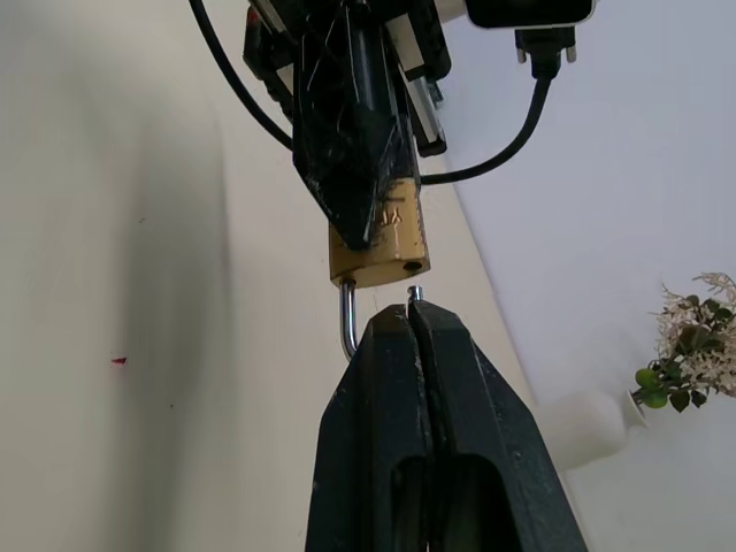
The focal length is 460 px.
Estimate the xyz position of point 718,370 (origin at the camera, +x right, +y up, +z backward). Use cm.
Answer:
(39.6, -10.6, -49.9)

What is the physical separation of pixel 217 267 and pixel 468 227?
1.983 feet

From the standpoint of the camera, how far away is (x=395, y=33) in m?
0.14

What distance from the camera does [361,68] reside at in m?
0.11

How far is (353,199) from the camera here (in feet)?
0.34

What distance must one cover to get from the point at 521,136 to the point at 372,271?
142 mm

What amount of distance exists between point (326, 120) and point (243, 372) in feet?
0.56

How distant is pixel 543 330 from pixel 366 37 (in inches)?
25.62

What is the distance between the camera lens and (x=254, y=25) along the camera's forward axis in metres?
0.14

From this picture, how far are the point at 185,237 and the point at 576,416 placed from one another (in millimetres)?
454

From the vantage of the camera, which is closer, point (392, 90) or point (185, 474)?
point (392, 90)

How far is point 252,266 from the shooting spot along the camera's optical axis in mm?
290

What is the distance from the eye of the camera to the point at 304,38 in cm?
12.5

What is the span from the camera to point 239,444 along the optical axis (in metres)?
0.22

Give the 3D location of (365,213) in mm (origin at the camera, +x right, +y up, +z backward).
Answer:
(1, 14, -103)

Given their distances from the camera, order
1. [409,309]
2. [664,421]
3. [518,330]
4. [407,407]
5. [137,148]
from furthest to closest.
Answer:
[518,330]
[664,421]
[137,148]
[409,309]
[407,407]

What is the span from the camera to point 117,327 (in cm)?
20.2

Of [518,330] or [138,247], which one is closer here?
[138,247]

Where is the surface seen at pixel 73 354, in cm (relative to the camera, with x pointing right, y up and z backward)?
(-11.6, -3.2, -18.1)

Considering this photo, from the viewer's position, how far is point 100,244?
0.709 ft

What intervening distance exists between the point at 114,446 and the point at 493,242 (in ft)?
2.25

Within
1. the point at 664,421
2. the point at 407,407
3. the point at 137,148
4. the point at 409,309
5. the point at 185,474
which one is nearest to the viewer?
the point at 407,407
